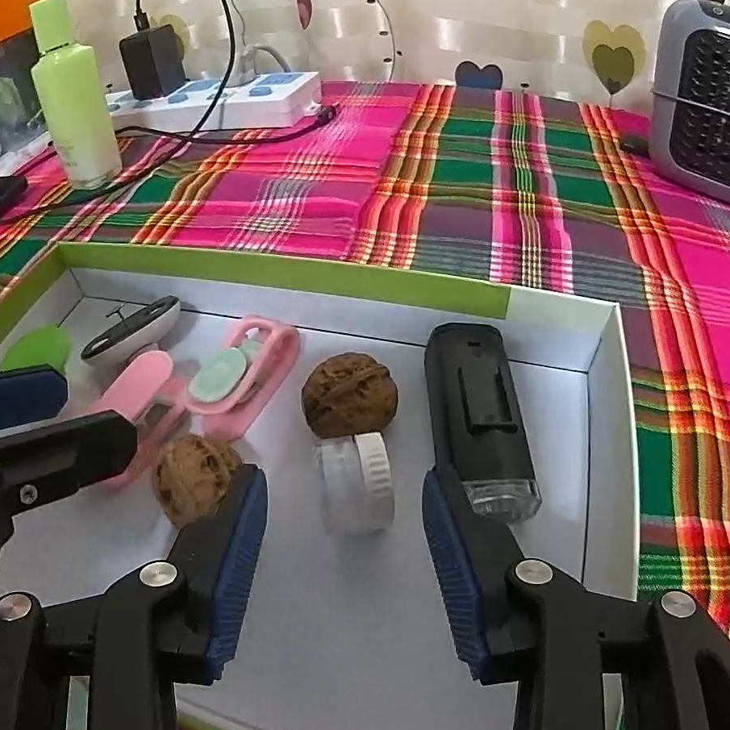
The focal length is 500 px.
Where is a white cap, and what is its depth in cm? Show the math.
Pixel: (354, 462)
Opposite edges: (351, 436), (361, 533)
Size in pixels = √((361 − 351)² + (533 − 436)²) = 98 px
Physical size ≈ 2.6 cm
Depth = focal length × physical size / size in pixels = 500 × 2.6 / 98 = 13.3 cm
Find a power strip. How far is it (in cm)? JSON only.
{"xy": [283, 98], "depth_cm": 33.7}
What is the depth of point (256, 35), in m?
0.460
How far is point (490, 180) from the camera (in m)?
0.272
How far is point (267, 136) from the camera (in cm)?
34.5
